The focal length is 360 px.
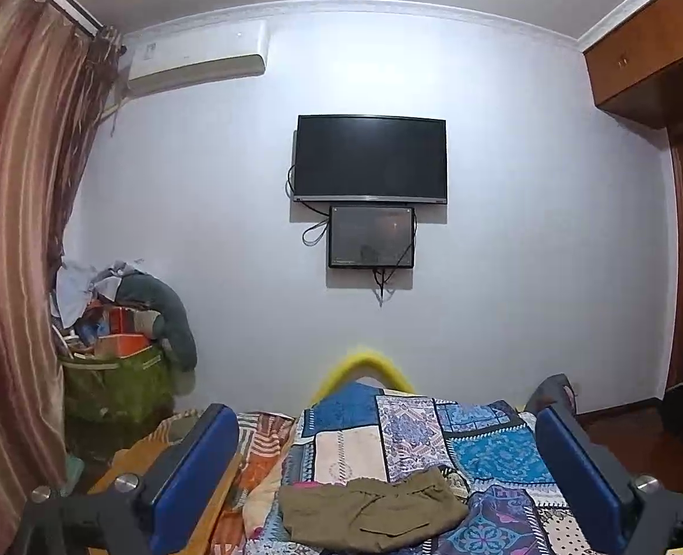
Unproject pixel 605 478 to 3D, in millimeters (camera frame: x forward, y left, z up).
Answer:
(76, -82, -63)

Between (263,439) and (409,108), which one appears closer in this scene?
(263,439)

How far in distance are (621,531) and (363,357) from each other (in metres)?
1.67

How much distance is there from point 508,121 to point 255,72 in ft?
4.63

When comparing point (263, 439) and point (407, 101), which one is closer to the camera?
point (263, 439)

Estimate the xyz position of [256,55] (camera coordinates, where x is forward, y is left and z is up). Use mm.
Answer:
(1564, 471, 1154)

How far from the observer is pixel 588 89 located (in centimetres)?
167.0

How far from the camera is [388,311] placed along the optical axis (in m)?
1.72

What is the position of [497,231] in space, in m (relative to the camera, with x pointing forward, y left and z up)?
(1.708, -0.795, 0.247)

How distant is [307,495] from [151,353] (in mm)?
1219

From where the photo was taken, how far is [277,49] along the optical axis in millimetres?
1687

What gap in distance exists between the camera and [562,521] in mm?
405

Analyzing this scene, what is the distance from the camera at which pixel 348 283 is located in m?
1.72

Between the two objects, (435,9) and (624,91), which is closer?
(624,91)

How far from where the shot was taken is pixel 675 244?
64.31 inches

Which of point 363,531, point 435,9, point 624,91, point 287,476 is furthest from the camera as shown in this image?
point 435,9

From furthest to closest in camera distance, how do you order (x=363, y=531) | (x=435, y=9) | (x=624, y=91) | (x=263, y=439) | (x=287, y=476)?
(x=435, y=9)
(x=624, y=91)
(x=263, y=439)
(x=287, y=476)
(x=363, y=531)

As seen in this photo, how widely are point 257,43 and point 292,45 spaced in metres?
0.22

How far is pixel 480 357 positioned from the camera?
172.7 centimetres

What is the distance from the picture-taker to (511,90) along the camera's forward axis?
5.516 ft

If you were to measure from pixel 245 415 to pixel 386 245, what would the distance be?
969 mm

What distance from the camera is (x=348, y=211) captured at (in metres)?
1.64

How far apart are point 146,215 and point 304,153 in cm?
91.4
